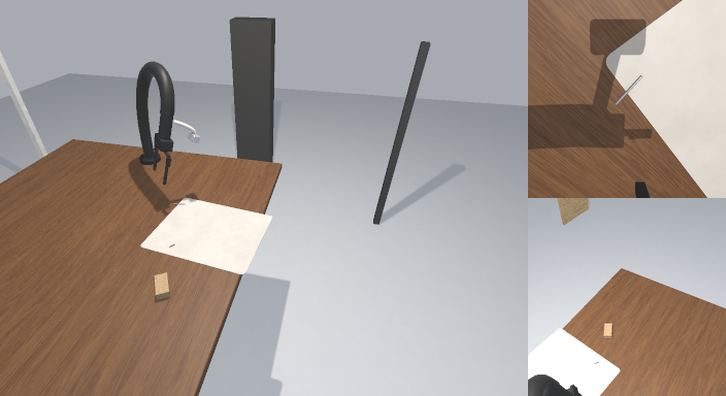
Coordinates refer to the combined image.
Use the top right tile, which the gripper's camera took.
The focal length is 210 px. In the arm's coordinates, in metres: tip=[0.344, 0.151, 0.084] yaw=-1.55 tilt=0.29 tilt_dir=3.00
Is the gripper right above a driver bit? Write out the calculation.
Driver bit: pixel (628, 89)
Going straight down, the gripper lands at: (589, 116)
Gap right in the image ≈ 0.047 m
Gap up in the image ≈ 0.038 m
Image right, in the arm's axes = (cos(yaw), sin(yaw)) = (cos(-1.55), sin(-1.55)) = (0.021, -1.000)
Image up, in the arm's axes = (-sin(yaw), cos(yaw)) = (1.000, 0.021)
Move = gap right · image right + gap up · image up = 0.047 · (0.021, -1.000) + 0.038 · (1.000, 0.021) = (0.039, -0.046) m
Goal = tip + move = (0.344, 0.151) + (0.039, -0.046) = (0.383, 0.105) m
Distance to move = √(0.039² + (-0.046)²) = 0.060 m
Lined up (within 0.02 m)? 0.060 ≥ 0.02, so no
